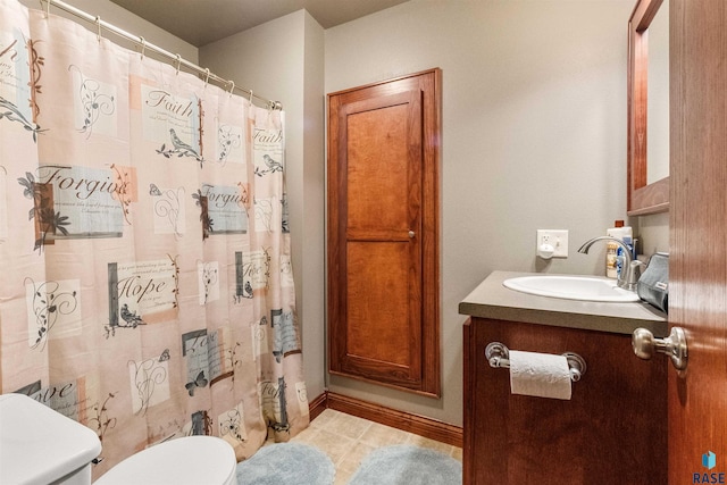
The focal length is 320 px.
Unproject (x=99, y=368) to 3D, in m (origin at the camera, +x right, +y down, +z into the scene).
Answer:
(-0.93, 0.44, 1.13)

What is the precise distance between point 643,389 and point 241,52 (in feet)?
8.33

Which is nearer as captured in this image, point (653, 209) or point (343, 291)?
point (653, 209)

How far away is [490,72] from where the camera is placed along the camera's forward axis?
163 cm

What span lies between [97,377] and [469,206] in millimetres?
1713

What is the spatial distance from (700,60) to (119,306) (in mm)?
1661

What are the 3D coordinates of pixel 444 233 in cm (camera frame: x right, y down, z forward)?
(44, -5, 174)

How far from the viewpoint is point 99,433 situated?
1.12 meters

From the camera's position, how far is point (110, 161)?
1.15 metres

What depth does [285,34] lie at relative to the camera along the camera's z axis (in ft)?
6.32

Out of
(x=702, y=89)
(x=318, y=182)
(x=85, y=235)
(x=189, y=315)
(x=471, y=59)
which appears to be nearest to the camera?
(x=702, y=89)

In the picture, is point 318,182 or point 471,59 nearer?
point 471,59

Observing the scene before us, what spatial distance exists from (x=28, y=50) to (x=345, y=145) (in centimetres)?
133

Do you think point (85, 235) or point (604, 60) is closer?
point (85, 235)

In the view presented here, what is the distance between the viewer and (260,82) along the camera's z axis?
6.61 ft

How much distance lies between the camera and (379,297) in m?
1.86

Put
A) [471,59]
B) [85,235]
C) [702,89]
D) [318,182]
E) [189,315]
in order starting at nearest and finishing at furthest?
[702,89], [85,235], [189,315], [471,59], [318,182]

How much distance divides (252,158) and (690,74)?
5.44 feet

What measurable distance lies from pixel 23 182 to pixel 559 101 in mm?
2027

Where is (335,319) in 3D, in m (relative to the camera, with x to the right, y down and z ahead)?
(-0.17, 0.48, 2.00)

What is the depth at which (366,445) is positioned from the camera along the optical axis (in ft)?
5.50

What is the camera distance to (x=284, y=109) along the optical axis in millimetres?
1925

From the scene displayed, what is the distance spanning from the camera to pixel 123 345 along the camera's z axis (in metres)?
1.19
